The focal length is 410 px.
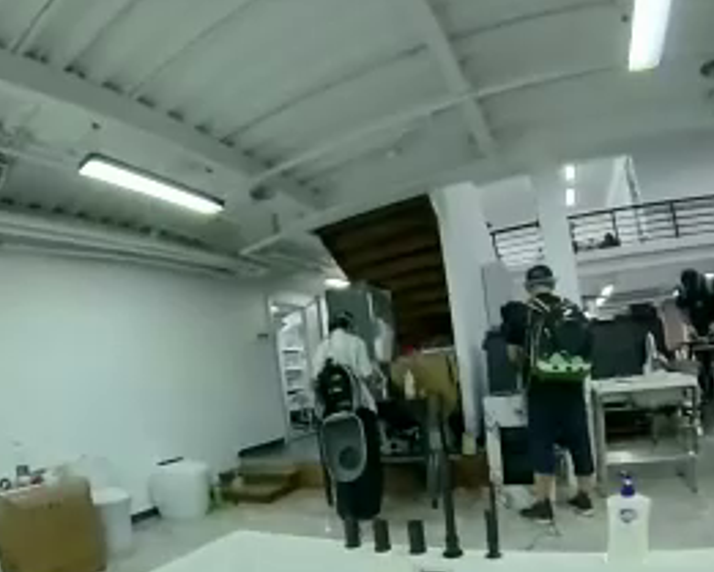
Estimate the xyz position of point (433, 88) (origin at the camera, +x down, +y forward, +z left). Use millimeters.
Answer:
(-1368, 2858, -509)

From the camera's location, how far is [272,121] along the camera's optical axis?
3034mm

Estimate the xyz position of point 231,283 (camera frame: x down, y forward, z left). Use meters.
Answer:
(-0.071, 5.356, 1.620)

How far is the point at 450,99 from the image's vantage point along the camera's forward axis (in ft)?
8.703

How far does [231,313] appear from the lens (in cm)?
522.6

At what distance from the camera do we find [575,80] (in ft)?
9.005

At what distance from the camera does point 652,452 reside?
2452mm

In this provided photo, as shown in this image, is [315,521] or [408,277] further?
[408,277]

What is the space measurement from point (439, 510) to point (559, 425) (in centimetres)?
105.4

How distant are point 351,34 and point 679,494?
3605 millimetres

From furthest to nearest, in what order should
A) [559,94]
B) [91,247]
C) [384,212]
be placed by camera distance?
[384,212]
[91,247]
[559,94]

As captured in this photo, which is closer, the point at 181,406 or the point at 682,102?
the point at 682,102

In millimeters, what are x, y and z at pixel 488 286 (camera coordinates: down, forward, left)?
(-37, 4779, -1517)

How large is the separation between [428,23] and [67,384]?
3716 millimetres

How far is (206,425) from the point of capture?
14.278 ft

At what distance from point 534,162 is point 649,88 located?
3.457ft

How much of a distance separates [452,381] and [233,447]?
2.800 metres

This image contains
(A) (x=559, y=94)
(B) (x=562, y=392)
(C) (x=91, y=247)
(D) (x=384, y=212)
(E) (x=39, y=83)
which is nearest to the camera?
(E) (x=39, y=83)

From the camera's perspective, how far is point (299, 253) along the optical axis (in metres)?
5.416

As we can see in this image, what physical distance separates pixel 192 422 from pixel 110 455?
1052 millimetres

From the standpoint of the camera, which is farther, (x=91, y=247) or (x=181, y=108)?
(x=91, y=247)

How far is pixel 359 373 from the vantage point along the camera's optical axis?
290.5 centimetres

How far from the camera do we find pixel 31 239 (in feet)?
10.272
